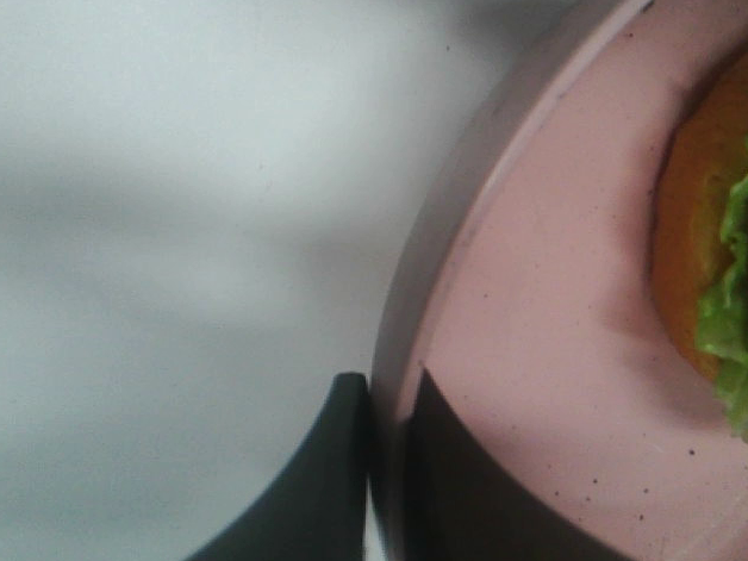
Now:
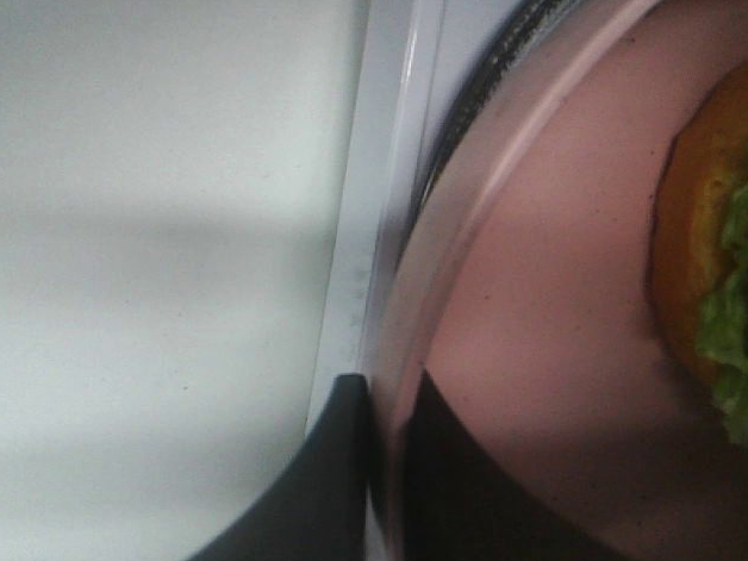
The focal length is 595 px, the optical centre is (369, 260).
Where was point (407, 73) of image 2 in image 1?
out of view
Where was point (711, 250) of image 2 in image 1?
moved
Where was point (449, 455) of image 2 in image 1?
on the gripper
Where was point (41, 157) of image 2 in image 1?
out of view
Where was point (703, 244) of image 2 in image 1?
moved
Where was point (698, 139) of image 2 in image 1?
moved
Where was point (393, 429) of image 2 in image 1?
on the gripper
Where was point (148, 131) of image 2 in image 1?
out of view
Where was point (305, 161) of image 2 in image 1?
out of view
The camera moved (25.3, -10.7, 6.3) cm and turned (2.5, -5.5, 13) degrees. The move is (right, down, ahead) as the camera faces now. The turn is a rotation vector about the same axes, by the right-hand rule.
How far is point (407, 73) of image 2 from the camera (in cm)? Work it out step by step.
Match in image 1: out of view, so can't triangulate
Depth: about 15.2 cm
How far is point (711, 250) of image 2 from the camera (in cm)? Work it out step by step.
Match in image 1: it moved, so can't triangulate
Depth: about 13.1 cm
